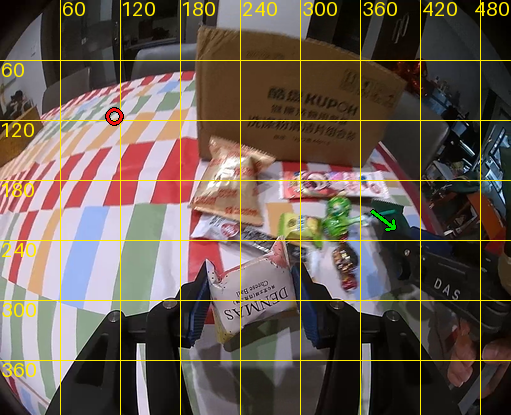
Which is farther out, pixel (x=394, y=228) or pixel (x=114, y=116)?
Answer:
Pixel (x=114, y=116)
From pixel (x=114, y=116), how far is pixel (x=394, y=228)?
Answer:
19.2 inches
